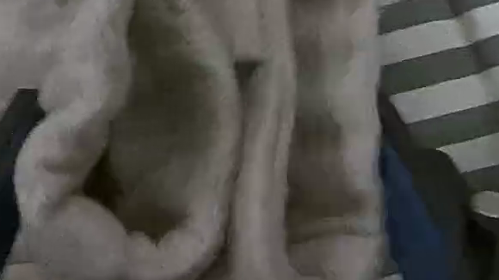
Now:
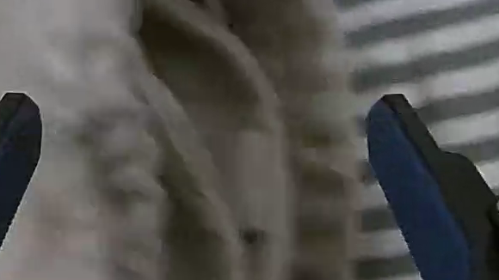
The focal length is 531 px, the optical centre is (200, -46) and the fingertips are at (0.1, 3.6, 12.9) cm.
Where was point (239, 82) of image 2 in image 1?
out of view
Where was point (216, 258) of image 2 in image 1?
[196, 101]
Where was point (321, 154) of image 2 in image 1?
out of view
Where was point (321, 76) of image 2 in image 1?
out of view
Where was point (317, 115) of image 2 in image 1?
out of view
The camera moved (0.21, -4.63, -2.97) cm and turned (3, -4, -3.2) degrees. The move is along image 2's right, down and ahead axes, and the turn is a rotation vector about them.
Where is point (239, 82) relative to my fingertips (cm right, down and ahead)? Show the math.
Same point in image 1: out of view, so can't triangulate
Estimated depth ≈ 14.9 cm
Right of the camera = (x - centre x) * depth / focal length = (239 - 200) * 14.9 / 531 = 1.1 cm
Down from the camera = (y - centre y) * depth / focal length = (82 - (-46)) * 14.9 / 531 = 3.6 cm
From the fingertips = (right, down, depth) - fingertips = (1.1, 3.6, 14.9) - (0.1, 3.6, 12.9) = (1.0, 0.0, 2.0) cm
Would the fingertips close on that exact spot? no
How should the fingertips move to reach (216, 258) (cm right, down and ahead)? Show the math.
Same point in image 1: (196, 101)
Lens distortion: too large to triangulate
Estimated depth ≈ 12.3 cm
Right of the camera ≈ 0.4 cm
Down from the camera ≈ 8.0 cm
From the fingertips = (right, down, depth) - fingertips = (0.4, 8.0, 12.3) - (0.1, 3.6, 12.9) = (0.3, 4.4, -0.6) cm
Would the fingertips close on that exact spot? no
